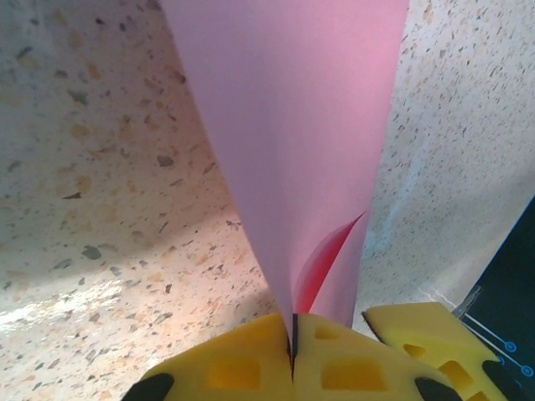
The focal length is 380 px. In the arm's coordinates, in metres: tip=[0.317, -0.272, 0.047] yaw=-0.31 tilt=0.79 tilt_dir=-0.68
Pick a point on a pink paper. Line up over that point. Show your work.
Pink paper: at (286, 46)
Going straight down, the gripper lands at: (211, 249)
Error right in the picture ~ 0.029 m
Error up in the picture ~ 0.053 m
Picture right, in the arm's axes = (cos(yaw), sin(yaw)) = (cos(-0.31), sin(-0.31)) = (0.952, -0.305)
Picture up, in the arm's axes = (-sin(yaw), cos(yaw)) = (0.305, 0.952)
Move = error right * picture right + error up * picture up = 0.029 * (0.952, -0.305) + 0.053 * (0.305, 0.952) = (0.044, 0.042) m
New position = tip + move = (0.317, -0.272) + (0.044, 0.042) = (0.361, -0.230) m
Distance to move = sqrt(0.044**2 + 0.042**2) = 0.061 m
Lined up to begin with (within 0.02 m)? 0.061 >= 0.02, so no
